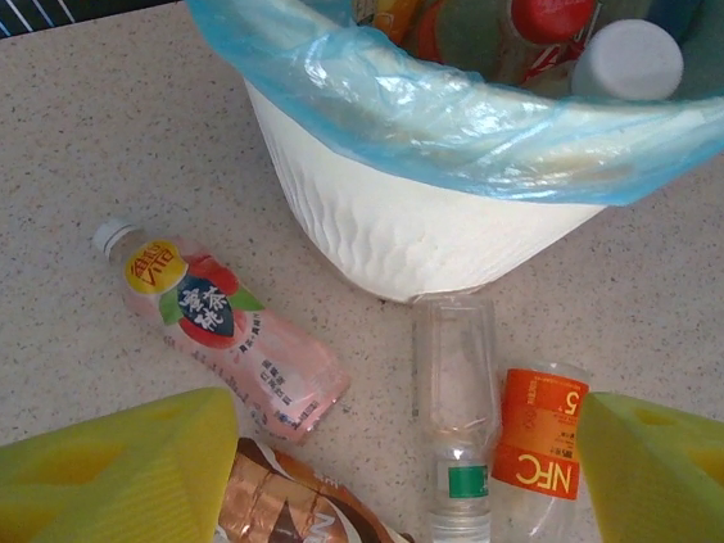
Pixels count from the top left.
Would nudging the pink bottle near 225,325 rightward in the camera's view give it more room from the orange-label bottle near 539,447? Format: JSON -> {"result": "no"}
In a horizontally flipped copy of this image, which side of the orange-label bottle near 539,447 would the pink bottle near 225,325 be on, right or left? Format: JSON -> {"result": "right"}
